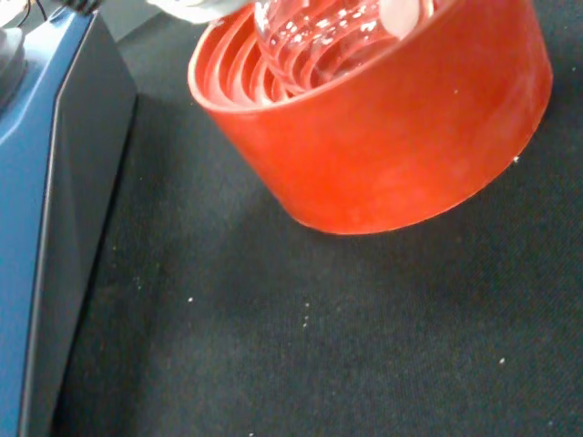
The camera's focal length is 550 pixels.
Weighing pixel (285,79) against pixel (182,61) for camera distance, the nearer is pixel (285,79).
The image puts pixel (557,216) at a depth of 130 mm.
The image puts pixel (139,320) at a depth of 183 mm.
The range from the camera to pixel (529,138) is 148 mm.
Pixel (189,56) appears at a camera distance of 310 mm.
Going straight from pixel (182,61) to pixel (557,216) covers 235 mm.
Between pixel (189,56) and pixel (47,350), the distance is 194 mm.
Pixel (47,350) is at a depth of 166 mm.
